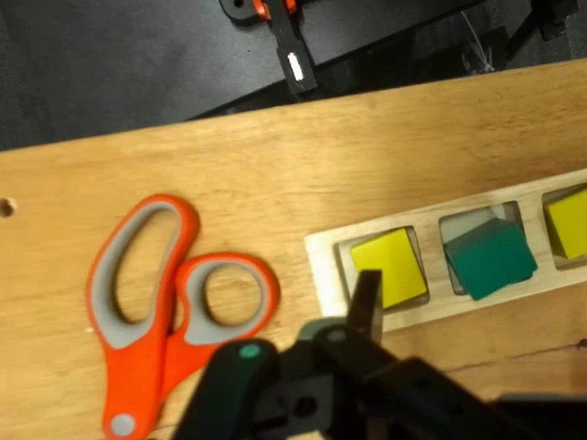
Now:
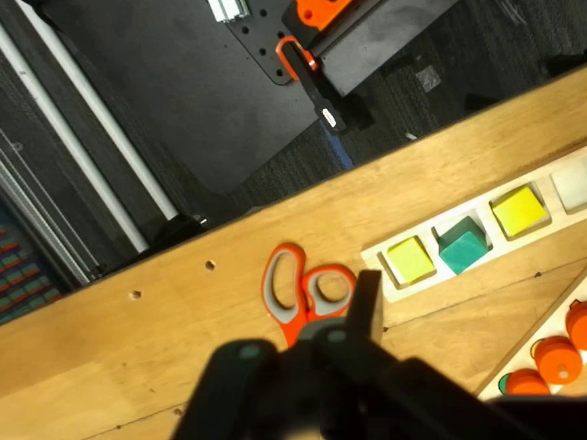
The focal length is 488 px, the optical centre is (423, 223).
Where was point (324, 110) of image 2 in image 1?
[291, 54]
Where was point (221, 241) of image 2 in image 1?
[44, 165]
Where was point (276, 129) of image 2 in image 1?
[207, 82]
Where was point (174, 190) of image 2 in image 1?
hidden
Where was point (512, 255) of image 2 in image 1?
[552, 298]
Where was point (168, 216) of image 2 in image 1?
hidden
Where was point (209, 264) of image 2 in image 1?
[5, 205]
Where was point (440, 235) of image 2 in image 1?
[448, 238]
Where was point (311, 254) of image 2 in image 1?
[211, 228]
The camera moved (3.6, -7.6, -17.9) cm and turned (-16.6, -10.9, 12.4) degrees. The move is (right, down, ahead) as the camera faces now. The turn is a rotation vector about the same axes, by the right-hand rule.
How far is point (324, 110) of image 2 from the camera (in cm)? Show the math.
Same point in image 1: (291, 54)
Lens distortion: small
Corrected for the turn = (291, 54) rotated by (16.6, 10.9, -12.4) degrees = (322, -87)
Shift in y = -87 - 110 = -197 px
Pixels from centre = -87 - 223 = -310 px
Depth = (focal length * move down - pixels from centre * move ahead) / shift = (488 * (-7.6) - (-310) * (-17.9)) / (-197) = (-3708.8 - 5549) / (-197) = -9257.8 / (-197) = 47.0 cm
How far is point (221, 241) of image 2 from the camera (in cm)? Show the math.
Same point in image 1: (44, 165)
Lens distortion: small
Corrected for the turn = (44, 165) rotated by (16.6, 10.9, -12.4) degrees = (143, 100)
Shift in y = 100 - 241 = -141 px
Pixels from centre = 100 - 223 = -123 px
Depth = (focal length * move down - pixels from centre * move ahead) / shift = (488 * (-7.6) - (-123) * (-17.9)) / (-141) = (-3708.8 - 2201.7) / (-141) = -5910.5 / (-141) = 41.9 cm
